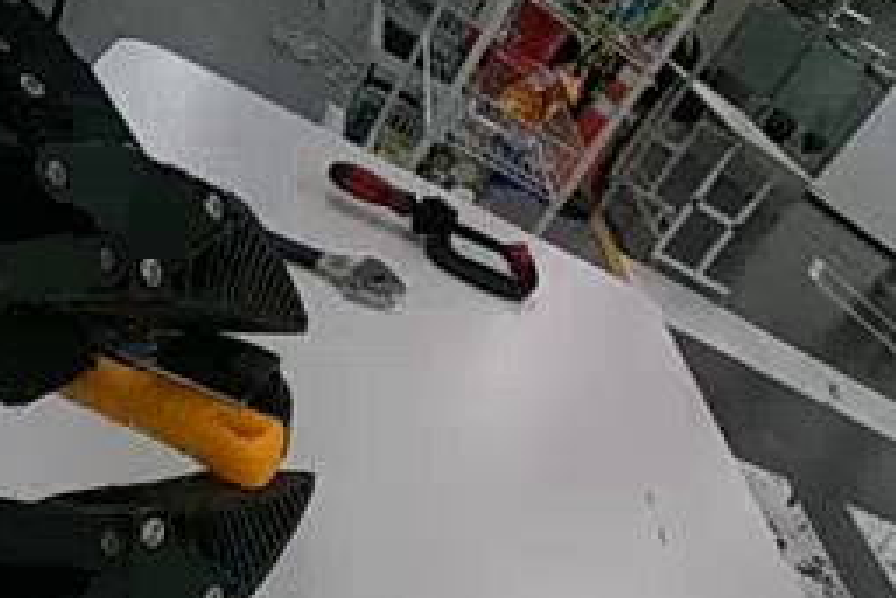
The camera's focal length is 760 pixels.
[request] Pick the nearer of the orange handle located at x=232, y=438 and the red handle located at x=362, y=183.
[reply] The orange handle, by the look of it.
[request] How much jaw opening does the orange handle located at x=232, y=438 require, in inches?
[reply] Maybe 0.5 in.
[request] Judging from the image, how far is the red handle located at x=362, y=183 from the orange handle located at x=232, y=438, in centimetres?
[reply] Just about 50.5 cm.
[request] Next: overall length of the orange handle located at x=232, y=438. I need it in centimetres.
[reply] It's 4.6 cm long.
